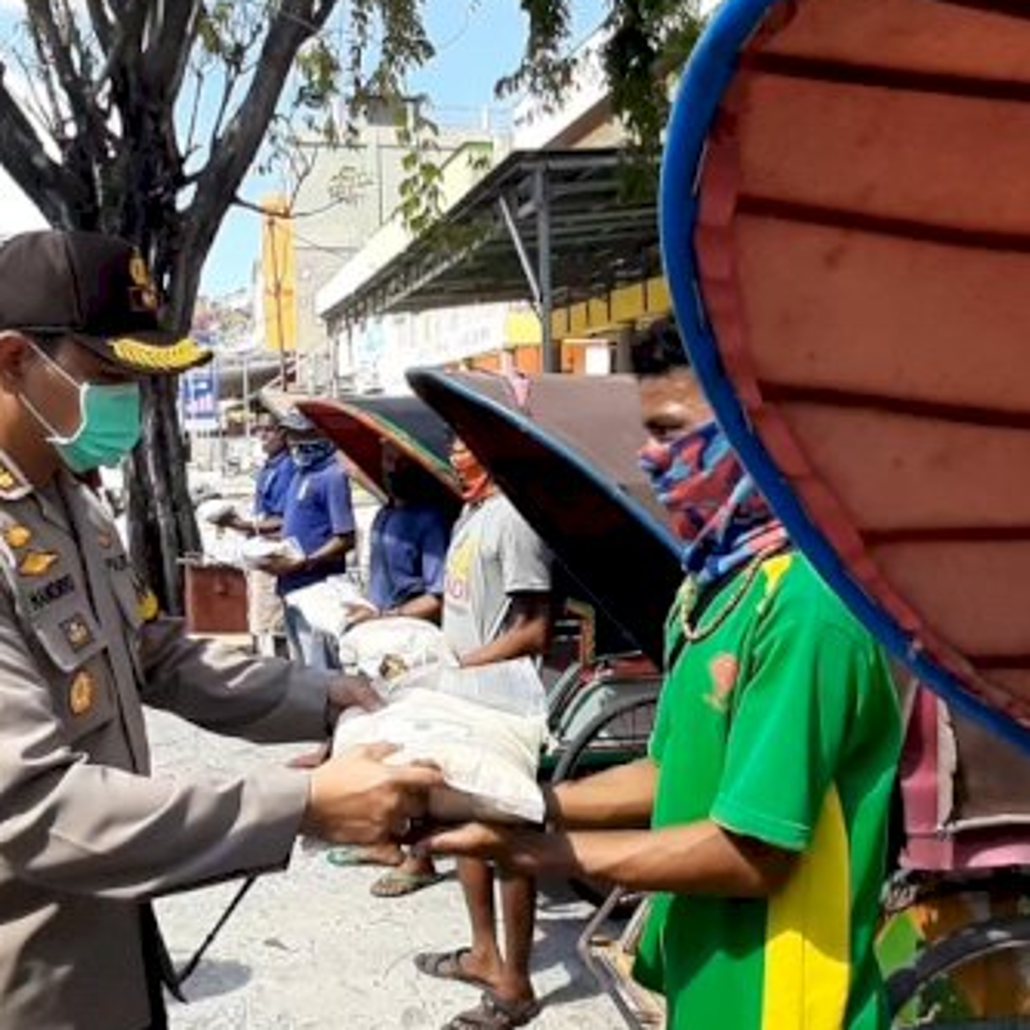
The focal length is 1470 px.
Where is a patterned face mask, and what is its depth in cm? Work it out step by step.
Pixel: (710, 504)
Opposite edges: (673, 439), (747, 562)
Span in pixels = sqrt((747 - 673)^2 + (562 - 439)^2) = 144 px
Physical span: about 18.4 cm
Distance = focal length * physical span / span in pixels = 1470 * 18.4 / 144 = 187.8 cm
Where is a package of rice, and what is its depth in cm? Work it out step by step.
Pixel: (461, 744)
Opposite edges: (353, 710), (535, 775)
Span in pixels = sqrt((535 - 353)^2 + (775 - 710)^2) = 193 px
Physical span: about 23.7 cm
Distance = focal length * physical span / span in pixels = 1470 * 23.7 / 193 = 180.5 cm
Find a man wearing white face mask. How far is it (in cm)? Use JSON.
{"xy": [47, 750], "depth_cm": 158.3}
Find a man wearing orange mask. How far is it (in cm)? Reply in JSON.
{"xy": [488, 633], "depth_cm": 388.7}
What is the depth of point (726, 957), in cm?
175.7
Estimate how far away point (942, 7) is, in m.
1.137
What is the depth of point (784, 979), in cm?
170.9
